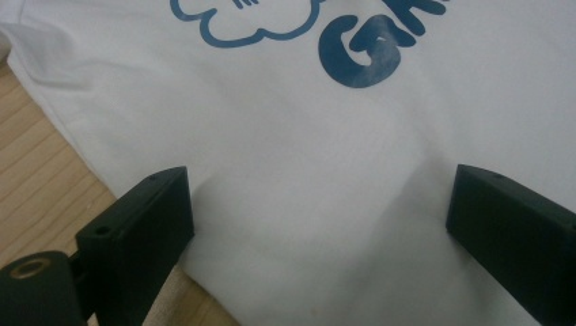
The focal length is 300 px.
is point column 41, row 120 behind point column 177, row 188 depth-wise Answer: Yes.
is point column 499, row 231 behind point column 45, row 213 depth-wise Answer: No.
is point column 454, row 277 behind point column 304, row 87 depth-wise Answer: No.
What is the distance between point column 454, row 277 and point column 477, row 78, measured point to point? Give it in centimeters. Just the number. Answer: 7.6
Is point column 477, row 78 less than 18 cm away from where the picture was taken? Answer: Yes.
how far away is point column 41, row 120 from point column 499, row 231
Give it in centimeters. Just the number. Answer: 16.1
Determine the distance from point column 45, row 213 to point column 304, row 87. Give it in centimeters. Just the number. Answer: 10.3
